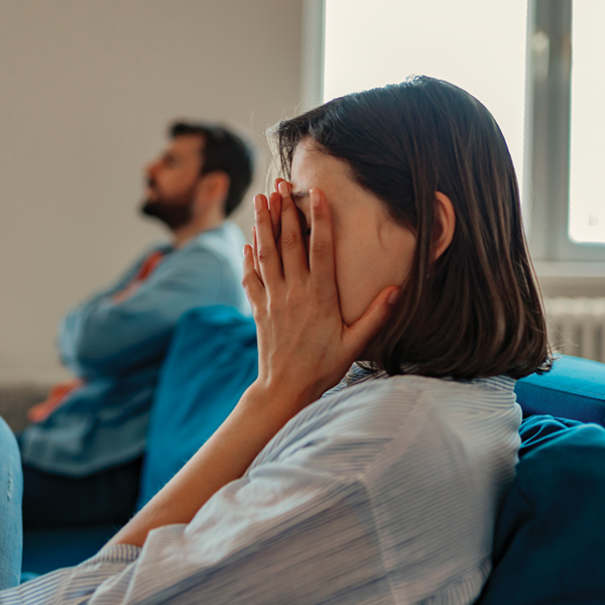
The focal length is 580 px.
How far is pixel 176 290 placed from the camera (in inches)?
66.4

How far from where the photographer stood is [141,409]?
61.7 inches

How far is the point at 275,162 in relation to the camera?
801 millimetres

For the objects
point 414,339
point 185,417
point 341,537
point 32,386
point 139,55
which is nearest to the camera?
point 341,537

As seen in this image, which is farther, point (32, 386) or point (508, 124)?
point (508, 124)

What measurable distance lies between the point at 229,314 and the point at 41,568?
685 millimetres

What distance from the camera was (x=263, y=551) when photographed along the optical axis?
437mm

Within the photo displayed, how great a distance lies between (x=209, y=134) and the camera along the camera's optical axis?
2.14 meters

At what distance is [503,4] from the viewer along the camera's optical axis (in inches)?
99.3

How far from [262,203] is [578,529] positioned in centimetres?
45

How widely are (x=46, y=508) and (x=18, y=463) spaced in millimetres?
618

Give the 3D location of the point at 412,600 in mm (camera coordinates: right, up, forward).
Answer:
(86, -232, 452)

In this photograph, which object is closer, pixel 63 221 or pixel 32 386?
pixel 32 386

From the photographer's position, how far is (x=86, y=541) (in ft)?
4.22

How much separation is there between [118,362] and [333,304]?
117cm

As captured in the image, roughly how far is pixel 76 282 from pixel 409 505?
7.38 ft

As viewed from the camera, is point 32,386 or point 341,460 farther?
point 32,386

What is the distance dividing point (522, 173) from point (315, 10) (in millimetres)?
1135

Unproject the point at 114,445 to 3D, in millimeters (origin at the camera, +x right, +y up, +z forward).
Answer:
(-482, -365, 1485)

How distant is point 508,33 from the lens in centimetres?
252

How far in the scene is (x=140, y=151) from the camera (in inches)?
95.6

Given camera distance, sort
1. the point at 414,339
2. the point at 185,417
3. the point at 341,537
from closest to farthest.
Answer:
the point at 341,537, the point at 414,339, the point at 185,417

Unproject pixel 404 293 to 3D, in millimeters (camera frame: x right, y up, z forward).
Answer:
(104, 9, 592)
